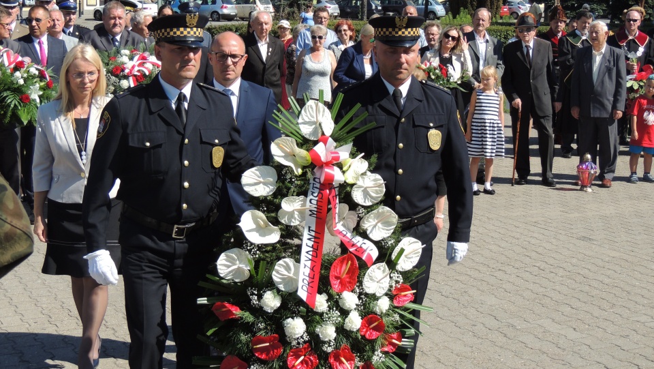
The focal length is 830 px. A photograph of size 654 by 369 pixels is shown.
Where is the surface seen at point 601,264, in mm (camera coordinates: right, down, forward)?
(2489, 722, 7559)

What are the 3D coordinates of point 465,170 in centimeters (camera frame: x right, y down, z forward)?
(75, -8, 451)

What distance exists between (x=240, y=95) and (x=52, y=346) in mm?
2067

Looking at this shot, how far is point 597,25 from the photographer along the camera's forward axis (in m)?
11.1

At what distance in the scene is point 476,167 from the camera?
1067 centimetres

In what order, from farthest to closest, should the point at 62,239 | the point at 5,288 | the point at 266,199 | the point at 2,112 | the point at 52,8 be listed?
the point at 52,8
the point at 2,112
the point at 5,288
the point at 62,239
the point at 266,199

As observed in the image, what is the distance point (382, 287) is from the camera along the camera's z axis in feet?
12.9

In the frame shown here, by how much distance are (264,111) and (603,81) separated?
7.26 meters

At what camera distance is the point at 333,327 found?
3771 millimetres

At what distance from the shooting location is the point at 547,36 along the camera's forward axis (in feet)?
44.3

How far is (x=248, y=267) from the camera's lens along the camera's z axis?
12.6 ft

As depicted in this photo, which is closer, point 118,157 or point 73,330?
point 118,157

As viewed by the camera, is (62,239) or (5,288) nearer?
(62,239)

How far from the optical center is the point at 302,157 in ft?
12.9

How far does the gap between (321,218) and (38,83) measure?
5.49 meters

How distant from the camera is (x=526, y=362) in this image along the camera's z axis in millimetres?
5320

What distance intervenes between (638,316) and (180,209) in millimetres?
3803

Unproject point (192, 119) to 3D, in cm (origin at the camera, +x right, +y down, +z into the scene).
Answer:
(-67, -32, 413)

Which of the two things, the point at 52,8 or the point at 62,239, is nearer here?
the point at 62,239

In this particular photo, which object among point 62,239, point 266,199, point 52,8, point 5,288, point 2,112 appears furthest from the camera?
point 52,8

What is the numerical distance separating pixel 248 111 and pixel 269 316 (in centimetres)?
179

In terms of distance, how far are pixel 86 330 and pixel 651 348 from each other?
12.0ft

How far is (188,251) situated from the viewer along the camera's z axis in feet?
13.4
